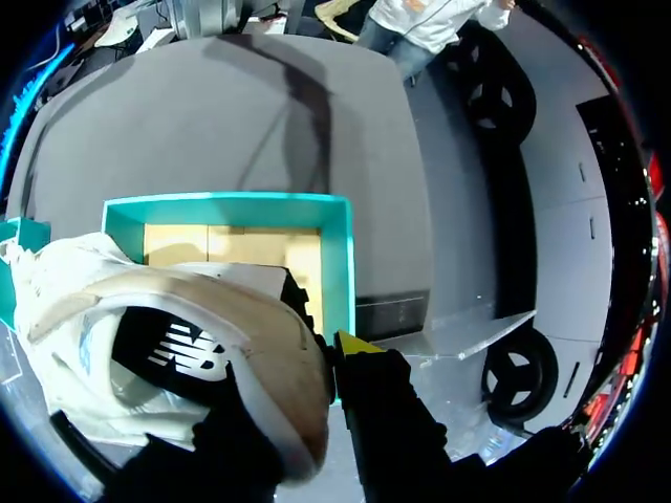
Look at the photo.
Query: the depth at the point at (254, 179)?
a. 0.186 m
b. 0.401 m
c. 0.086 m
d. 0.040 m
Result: b
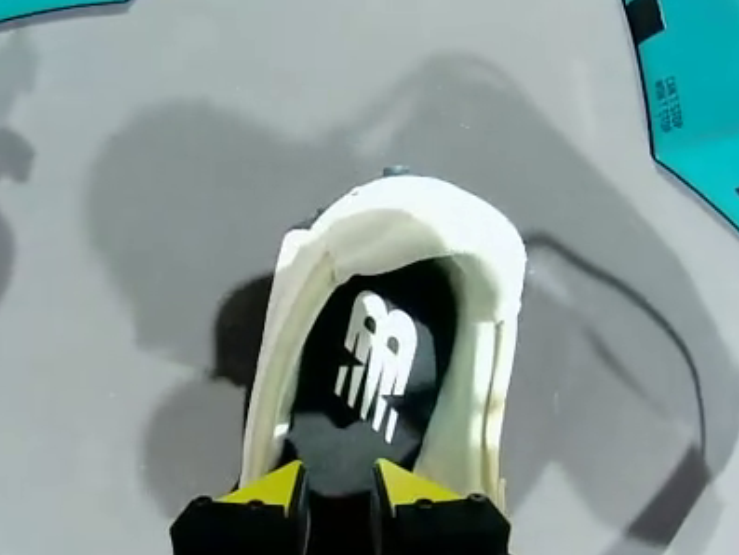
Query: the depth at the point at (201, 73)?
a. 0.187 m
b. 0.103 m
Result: a
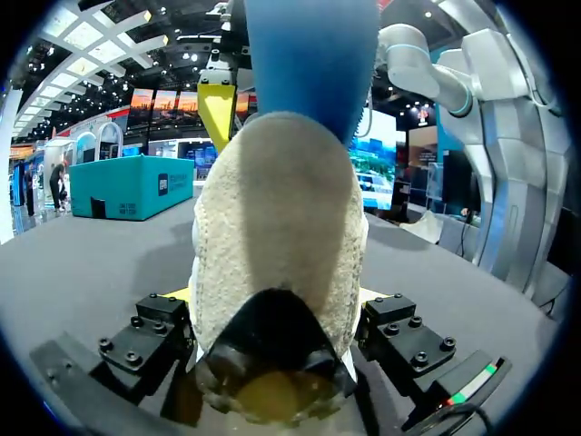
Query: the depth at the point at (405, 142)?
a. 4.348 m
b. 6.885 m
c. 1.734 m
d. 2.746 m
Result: a
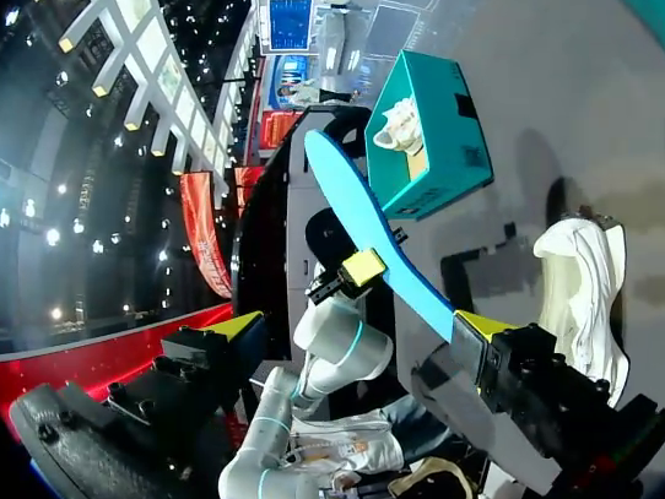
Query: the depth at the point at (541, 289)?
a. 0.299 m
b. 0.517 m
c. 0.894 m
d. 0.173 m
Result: a
